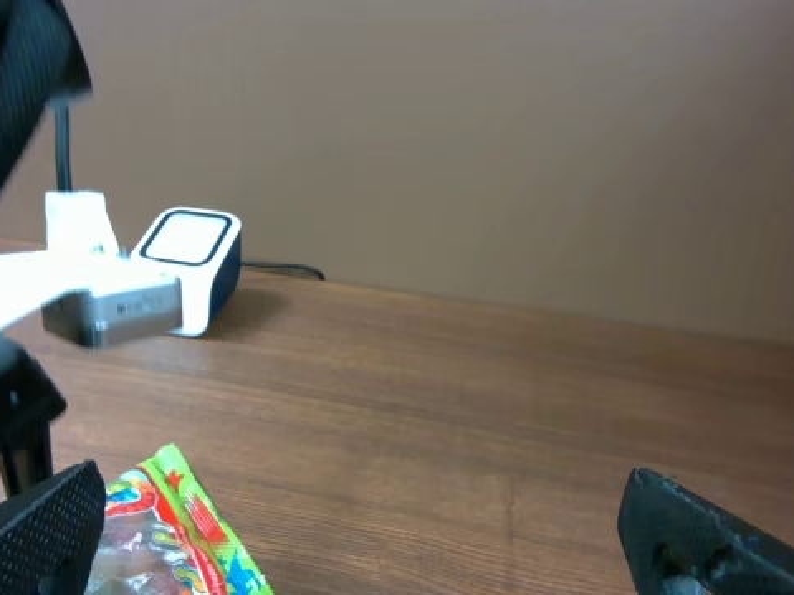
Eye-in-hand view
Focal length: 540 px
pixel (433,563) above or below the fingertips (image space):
below
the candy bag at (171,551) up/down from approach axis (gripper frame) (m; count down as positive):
+0.156
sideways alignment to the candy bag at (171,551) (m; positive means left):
+0.096
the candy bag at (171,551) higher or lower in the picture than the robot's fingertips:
lower
